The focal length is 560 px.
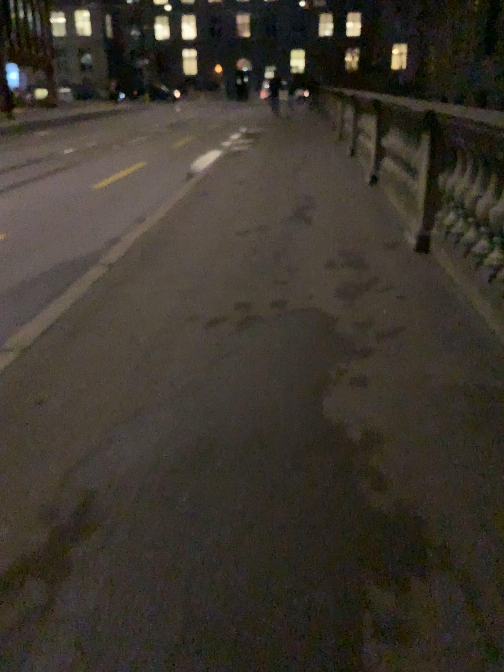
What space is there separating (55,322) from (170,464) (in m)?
1.76

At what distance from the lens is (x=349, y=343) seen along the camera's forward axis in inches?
119

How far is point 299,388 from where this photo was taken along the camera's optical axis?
2.61m

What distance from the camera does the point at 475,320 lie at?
10.5 feet

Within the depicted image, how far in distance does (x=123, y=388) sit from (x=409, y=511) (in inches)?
56.8

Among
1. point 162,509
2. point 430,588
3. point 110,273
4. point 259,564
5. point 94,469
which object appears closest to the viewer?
point 430,588

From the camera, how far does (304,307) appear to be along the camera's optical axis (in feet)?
11.7

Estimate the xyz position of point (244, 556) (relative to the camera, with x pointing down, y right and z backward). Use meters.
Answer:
(0.68, -0.02, -1.68)

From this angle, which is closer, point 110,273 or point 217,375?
point 217,375

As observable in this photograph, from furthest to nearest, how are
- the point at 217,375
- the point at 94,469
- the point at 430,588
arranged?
1. the point at 217,375
2. the point at 94,469
3. the point at 430,588

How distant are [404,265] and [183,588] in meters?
3.22

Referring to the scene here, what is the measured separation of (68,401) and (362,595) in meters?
1.60

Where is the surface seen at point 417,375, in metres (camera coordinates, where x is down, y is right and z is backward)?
(0.22, 0.79, -2.66)

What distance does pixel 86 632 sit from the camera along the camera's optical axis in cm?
146

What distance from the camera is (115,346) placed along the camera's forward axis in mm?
3137

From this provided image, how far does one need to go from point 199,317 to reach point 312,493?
5.79 feet

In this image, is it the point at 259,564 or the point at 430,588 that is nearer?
the point at 430,588

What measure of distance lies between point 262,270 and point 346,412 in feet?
6.94

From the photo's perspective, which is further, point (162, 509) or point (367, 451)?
point (367, 451)

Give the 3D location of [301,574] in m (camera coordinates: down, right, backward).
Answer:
(0.70, 0.15, -1.61)

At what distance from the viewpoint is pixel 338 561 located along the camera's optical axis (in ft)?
5.39

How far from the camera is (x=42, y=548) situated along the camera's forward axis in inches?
68.9

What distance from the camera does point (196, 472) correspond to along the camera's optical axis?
6.78ft
